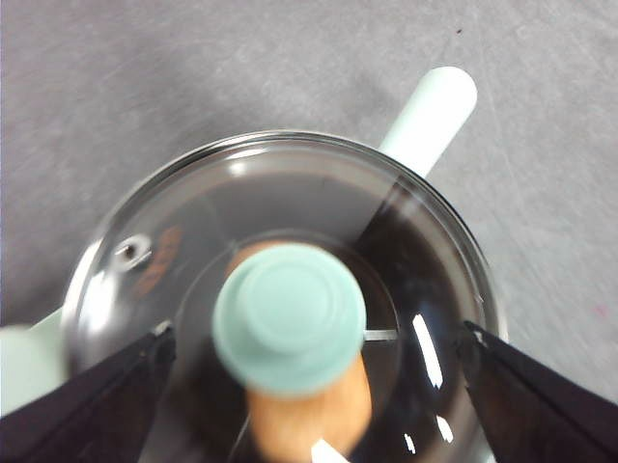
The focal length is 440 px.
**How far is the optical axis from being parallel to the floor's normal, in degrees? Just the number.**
19

